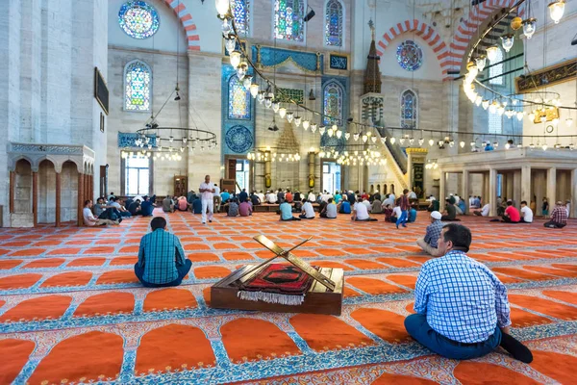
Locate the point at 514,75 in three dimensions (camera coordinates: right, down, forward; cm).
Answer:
(1030, -533, 1806)

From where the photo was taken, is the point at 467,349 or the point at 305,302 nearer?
the point at 467,349

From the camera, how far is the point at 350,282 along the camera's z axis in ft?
10.8

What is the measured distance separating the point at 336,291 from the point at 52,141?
7.42 metres

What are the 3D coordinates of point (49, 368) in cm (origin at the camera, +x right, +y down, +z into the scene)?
(-103, 75, 170)

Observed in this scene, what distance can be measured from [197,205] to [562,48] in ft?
41.5

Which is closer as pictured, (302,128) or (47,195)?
(47,195)

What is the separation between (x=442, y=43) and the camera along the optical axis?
17297 millimetres

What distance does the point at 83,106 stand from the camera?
836 centimetres

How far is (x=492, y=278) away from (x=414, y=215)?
24.1ft

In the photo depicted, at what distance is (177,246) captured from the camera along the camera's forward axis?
301cm

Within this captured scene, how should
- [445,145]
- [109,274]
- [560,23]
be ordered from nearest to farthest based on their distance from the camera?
[109,274]
[560,23]
[445,145]

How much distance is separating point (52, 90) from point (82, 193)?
7.20 feet

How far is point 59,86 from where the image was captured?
26.0ft

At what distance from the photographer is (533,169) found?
36.7ft

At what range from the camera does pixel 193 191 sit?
550 inches

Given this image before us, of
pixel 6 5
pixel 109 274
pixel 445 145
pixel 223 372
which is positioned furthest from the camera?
pixel 445 145

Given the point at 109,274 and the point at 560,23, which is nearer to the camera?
the point at 109,274

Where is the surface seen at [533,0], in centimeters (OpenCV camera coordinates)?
(853, -669, 1379)

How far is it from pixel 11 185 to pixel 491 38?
17664 mm

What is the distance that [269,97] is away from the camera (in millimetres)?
7484

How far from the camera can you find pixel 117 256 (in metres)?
4.32

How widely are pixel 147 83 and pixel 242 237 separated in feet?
34.5
